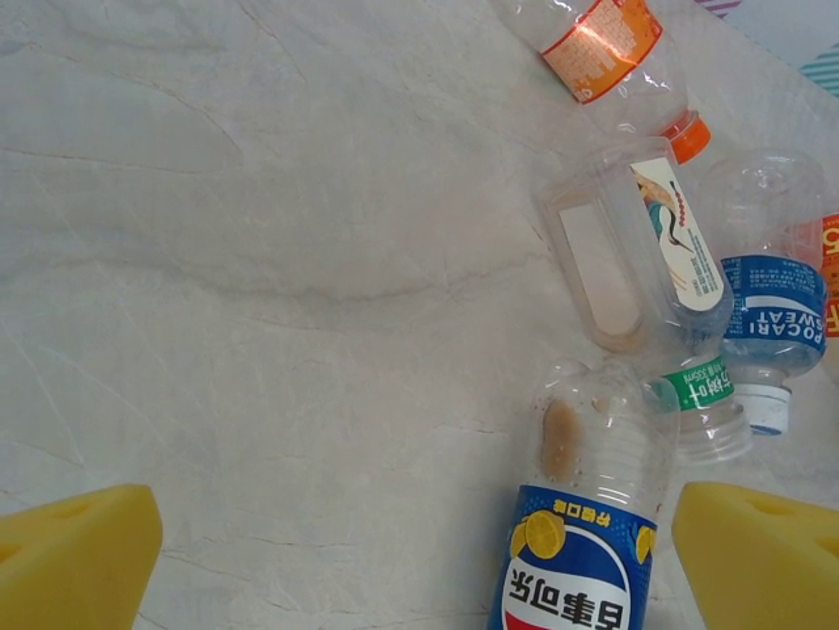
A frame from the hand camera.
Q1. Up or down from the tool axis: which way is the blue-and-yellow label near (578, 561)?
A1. down

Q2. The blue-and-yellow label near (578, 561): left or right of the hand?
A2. right

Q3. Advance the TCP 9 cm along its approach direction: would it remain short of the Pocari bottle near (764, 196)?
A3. yes

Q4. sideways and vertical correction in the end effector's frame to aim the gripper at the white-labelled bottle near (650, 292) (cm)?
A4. right 11.4 cm / down 2.4 cm

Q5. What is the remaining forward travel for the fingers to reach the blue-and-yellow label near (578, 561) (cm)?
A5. ~6.3 cm

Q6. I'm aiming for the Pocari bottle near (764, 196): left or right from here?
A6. right

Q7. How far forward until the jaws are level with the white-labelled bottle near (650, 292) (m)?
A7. ~0.157 m

